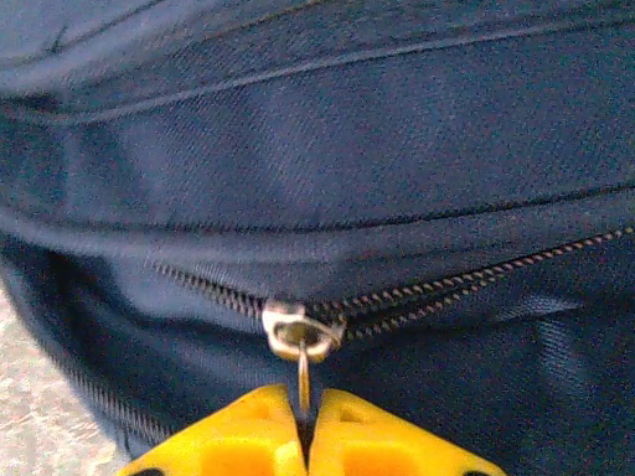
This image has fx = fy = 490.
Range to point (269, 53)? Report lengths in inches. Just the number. 3.8
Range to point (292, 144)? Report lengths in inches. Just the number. 3.8
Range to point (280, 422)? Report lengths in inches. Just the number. 3.1
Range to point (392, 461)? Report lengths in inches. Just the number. 2.8
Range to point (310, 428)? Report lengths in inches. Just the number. 3.0
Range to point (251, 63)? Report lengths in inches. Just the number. 3.9
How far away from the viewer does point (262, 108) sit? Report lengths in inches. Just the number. 3.9
